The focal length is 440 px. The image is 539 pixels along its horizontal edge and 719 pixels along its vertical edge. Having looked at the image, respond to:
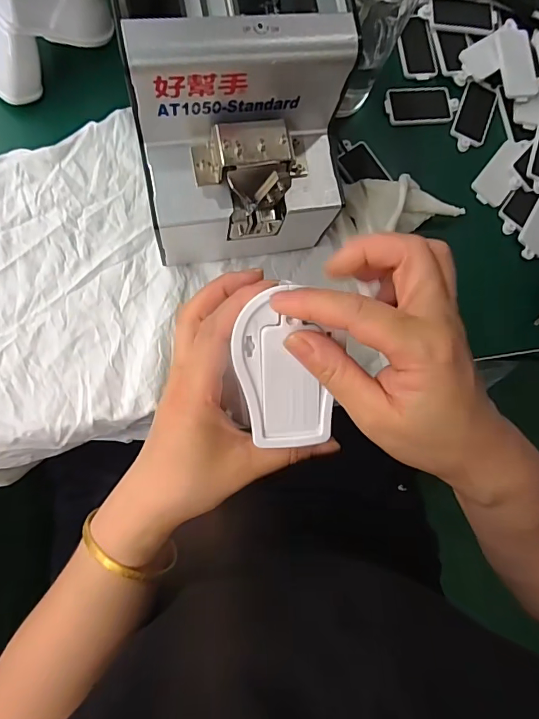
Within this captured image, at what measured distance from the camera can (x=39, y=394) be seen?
326 mm

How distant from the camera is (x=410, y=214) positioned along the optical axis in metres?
0.373

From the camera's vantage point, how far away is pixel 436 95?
407mm

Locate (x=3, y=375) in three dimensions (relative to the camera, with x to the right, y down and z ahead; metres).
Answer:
(-0.195, 0.012, 0.323)

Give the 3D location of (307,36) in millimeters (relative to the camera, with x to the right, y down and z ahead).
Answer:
(20, -172, 235)

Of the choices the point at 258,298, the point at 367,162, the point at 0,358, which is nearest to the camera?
the point at 258,298

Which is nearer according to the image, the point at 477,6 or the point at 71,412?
the point at 71,412

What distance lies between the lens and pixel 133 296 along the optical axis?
1.132 feet

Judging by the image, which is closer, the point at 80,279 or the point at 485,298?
the point at 80,279

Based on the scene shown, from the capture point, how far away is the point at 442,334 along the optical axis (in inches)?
8.22

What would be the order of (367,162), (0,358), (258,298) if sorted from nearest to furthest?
(258,298) → (0,358) → (367,162)

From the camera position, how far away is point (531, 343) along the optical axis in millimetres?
395

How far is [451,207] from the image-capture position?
376mm

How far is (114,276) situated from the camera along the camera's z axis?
13.54 inches

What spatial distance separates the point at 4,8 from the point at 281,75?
20.7 centimetres

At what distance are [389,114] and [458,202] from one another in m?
0.101

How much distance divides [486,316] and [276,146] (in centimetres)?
25.1

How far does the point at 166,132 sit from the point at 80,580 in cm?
28.4

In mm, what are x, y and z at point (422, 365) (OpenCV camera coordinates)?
(71, 3, 205)

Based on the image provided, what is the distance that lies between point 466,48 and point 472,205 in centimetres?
14.4

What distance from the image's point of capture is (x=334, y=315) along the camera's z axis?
0.690 feet

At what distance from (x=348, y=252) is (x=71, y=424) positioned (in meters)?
0.238

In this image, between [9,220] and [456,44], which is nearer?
[9,220]
